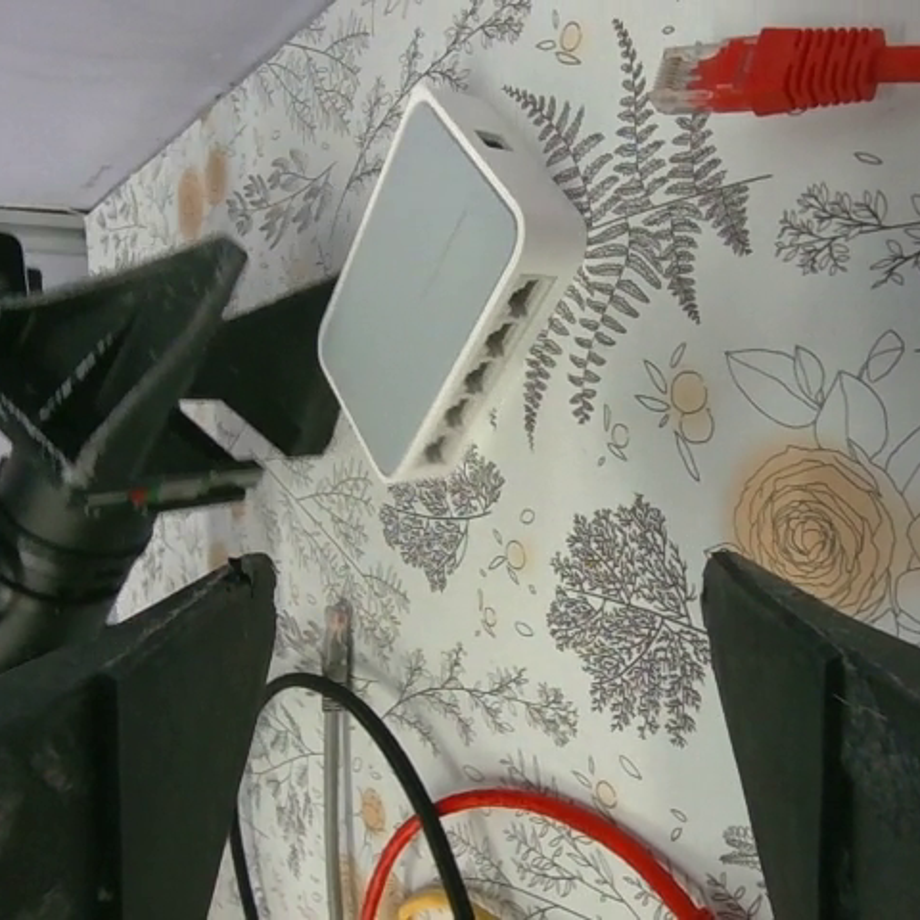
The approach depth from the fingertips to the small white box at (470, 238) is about 11 cm.
